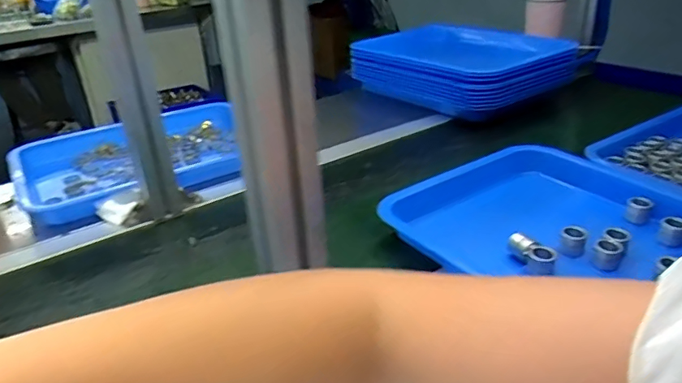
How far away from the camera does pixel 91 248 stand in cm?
63.0

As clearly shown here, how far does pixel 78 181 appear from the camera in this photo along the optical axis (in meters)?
0.763

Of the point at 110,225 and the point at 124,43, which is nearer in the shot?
the point at 124,43

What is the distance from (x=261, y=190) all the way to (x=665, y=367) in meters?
0.248

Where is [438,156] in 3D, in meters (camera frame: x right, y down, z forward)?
(0.168, -0.061, 0.889)

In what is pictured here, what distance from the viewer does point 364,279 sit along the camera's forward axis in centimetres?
25.3

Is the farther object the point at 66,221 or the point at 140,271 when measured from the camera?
the point at 66,221

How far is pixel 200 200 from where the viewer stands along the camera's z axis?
706 mm

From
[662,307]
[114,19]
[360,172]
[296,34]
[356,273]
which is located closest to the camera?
[662,307]

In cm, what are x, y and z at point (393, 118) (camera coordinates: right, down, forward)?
(11.3, -15.7, 111.6)

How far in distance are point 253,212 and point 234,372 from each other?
0.133 meters

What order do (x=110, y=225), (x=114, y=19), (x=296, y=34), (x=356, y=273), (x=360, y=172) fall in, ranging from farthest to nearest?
(x=360, y=172) → (x=110, y=225) → (x=114, y=19) → (x=296, y=34) → (x=356, y=273)

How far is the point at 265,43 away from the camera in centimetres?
30.0

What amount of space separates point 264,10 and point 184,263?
1.197 ft

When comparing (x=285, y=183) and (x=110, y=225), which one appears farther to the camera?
(x=110, y=225)

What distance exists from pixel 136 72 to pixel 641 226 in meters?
0.603

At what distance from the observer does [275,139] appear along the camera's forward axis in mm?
329

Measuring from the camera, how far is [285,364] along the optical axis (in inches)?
9.58

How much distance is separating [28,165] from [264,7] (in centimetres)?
68.9

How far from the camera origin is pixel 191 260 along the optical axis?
0.583 m

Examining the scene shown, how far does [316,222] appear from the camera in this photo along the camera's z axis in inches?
14.18

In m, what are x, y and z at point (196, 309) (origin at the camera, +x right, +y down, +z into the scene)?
(-0.075, 0.061, 0.266)

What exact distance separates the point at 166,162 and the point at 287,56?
1.241 ft
